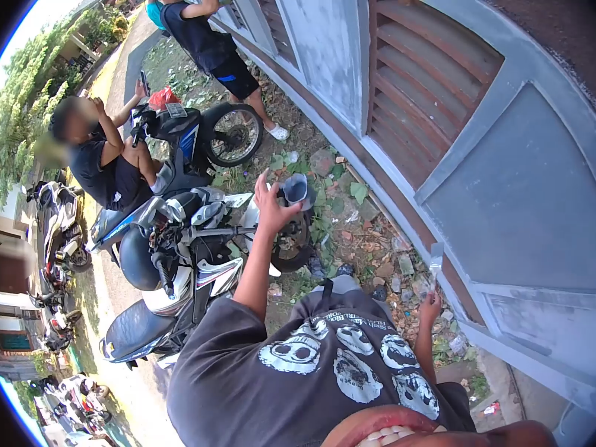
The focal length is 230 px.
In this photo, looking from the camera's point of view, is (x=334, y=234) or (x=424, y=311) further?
(x=334, y=234)

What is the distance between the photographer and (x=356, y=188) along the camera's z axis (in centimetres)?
143.8

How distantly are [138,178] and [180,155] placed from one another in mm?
356

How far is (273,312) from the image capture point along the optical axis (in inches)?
63.09

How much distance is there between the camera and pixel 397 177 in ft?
3.220

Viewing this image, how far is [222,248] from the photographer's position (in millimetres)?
1136

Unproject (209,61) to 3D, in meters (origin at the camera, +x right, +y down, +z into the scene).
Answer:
(-0.545, -0.955, 1.033)

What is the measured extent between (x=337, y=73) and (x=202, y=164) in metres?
1.143

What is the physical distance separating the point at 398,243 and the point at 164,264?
1289mm

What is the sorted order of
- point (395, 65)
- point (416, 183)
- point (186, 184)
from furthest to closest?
point (186, 184)
point (416, 183)
point (395, 65)

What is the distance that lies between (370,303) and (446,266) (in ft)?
2.206

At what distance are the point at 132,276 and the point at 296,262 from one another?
0.956m

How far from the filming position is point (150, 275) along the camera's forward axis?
73.5 centimetres

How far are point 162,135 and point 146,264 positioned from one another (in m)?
0.844

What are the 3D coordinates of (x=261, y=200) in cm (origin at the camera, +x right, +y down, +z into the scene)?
(-9.3, -5.8, 58.1)

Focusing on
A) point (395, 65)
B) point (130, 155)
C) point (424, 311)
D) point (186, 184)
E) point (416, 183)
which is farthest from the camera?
point (186, 184)

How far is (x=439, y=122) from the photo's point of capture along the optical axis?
19.47 inches

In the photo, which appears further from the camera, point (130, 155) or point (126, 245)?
point (130, 155)

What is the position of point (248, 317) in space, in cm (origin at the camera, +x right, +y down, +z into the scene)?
(-10.1, 18.8, 42.8)

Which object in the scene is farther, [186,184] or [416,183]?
[186,184]

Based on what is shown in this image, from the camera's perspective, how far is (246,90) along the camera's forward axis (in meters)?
1.323

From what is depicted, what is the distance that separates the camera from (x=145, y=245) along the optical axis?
0.719 metres

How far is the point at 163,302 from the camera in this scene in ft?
2.973
